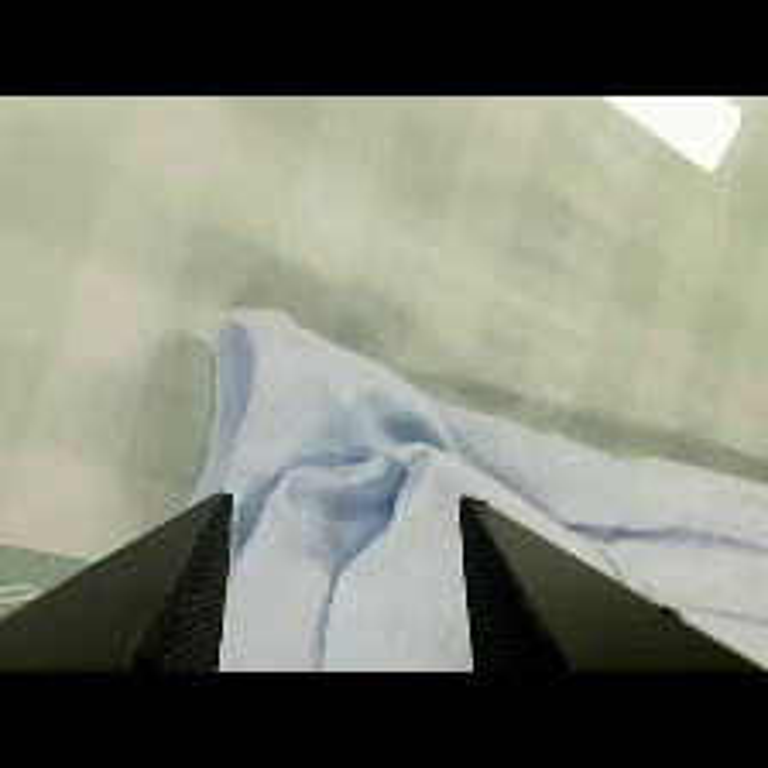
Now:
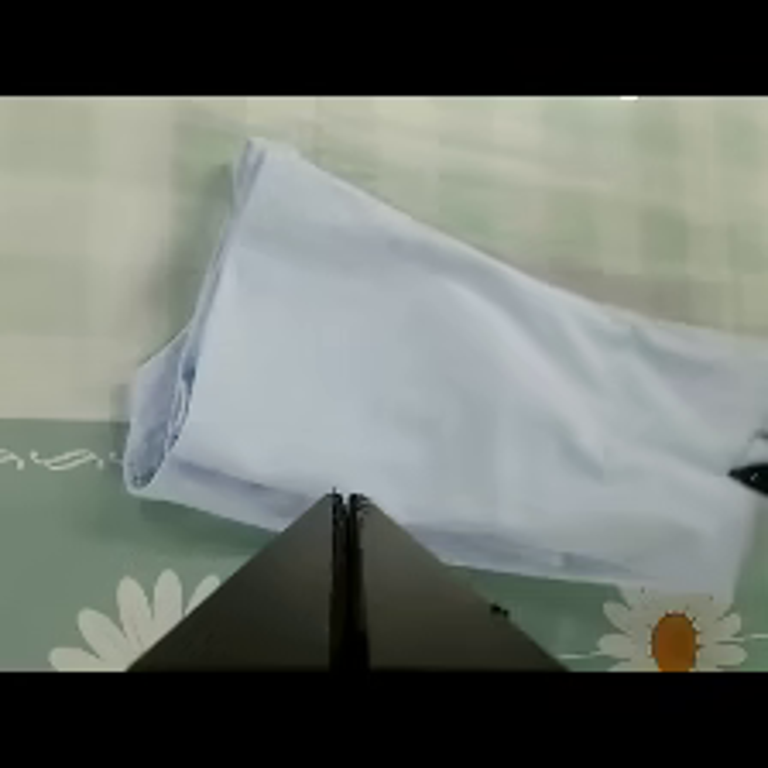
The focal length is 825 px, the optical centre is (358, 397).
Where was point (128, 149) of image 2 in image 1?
[438, 350]
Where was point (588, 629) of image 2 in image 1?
out of view
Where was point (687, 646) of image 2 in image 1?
out of view
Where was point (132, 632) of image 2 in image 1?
out of view
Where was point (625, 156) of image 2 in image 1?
out of view
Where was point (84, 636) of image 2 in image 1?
out of view
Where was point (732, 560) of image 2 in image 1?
out of view
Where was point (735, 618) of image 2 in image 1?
out of view
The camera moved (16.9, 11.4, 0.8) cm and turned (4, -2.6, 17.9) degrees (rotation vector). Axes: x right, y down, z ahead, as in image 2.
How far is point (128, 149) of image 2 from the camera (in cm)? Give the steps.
In image 1: (438, 350)
Lens distortion: small
Corrected for the turn = (438, 350) rotated by (-4, 2.6, -17.9) degrees = (466, 378)
Parallax in x = 466 - 128 = 338 px
Pixels from centre = 466 - 358 = 108 px
Depth = (focal length * move right - pixels from centre * move ahead) / parallax = (825 * 16.9 - 108 * 0.8) / 338 = (13942.5 - 86.4) / 338 = 13856.1 / 338 = 41.0 cm
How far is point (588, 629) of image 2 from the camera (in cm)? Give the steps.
In image 1: out of view, so can't triangulate
Estimated depth ~ 48.4 cm
